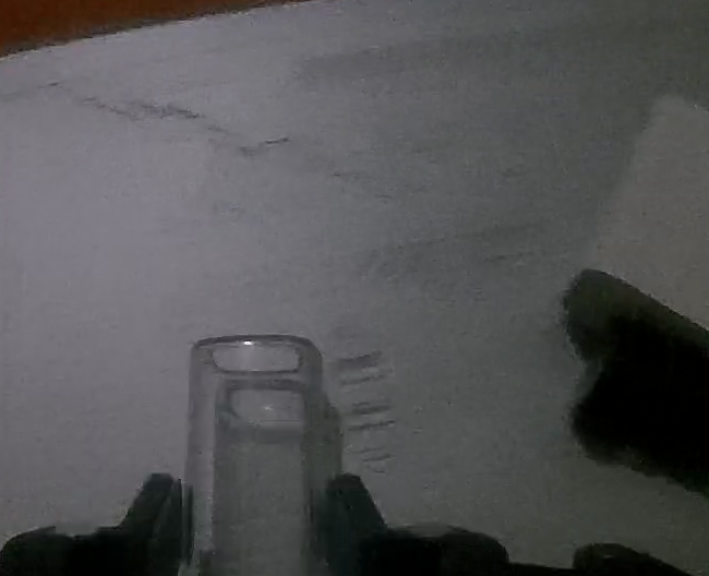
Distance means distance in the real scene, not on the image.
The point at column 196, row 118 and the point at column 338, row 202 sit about 5.3 centimetres from each other.
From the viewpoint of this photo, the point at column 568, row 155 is 23.9 centimetres away.
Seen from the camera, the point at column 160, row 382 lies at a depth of 21.6 centimetres.
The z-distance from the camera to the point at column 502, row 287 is 22.4 centimetres.
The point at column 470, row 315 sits 22.2 centimetres from the camera.
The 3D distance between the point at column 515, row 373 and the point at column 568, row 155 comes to 7.0 centimetres.
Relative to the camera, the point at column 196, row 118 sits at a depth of 24.6 centimetres.
